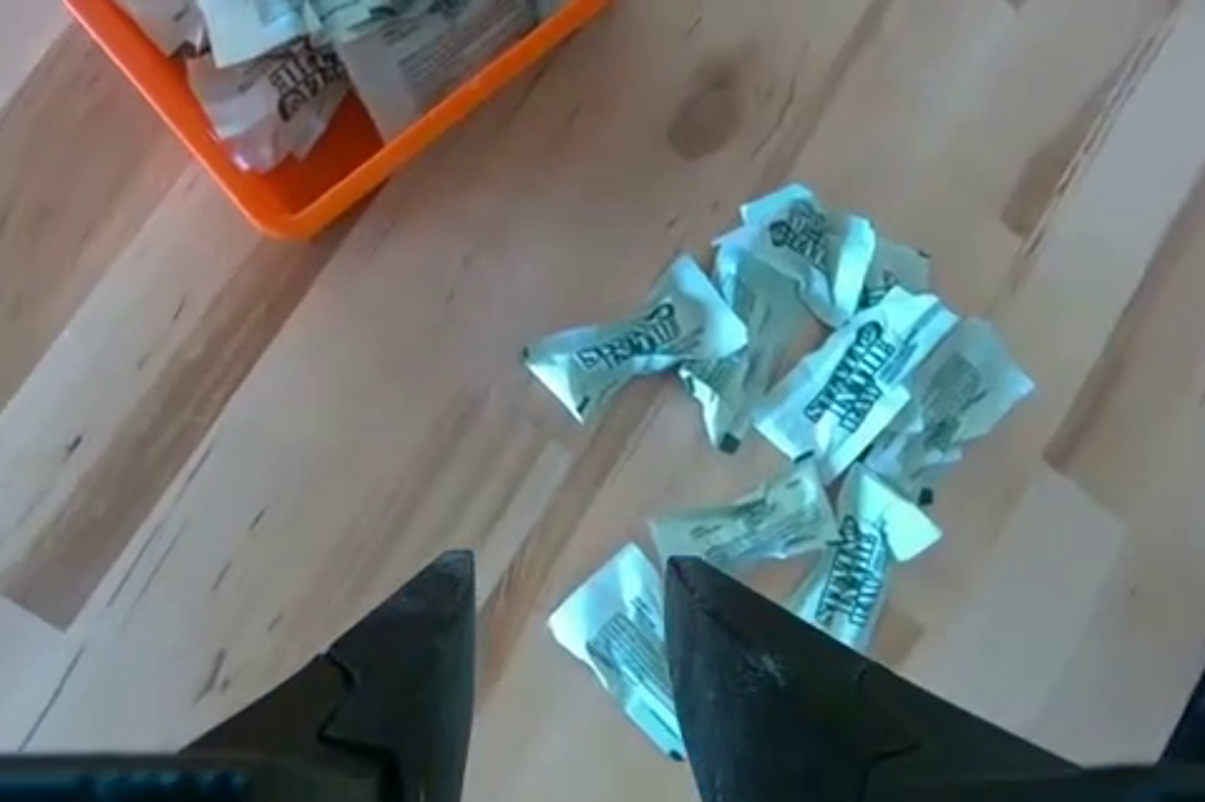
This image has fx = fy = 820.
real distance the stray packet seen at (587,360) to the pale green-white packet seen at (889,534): 107 mm.
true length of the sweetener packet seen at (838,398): 61 mm.
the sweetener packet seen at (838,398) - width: 30 mm.
